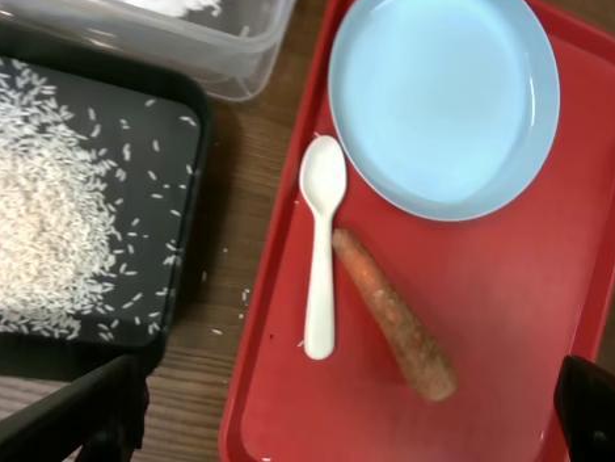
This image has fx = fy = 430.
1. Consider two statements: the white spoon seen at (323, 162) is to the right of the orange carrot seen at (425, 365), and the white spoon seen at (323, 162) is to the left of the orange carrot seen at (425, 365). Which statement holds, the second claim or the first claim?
the second claim
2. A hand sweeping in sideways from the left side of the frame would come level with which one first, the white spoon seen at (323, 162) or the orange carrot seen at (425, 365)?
the white spoon
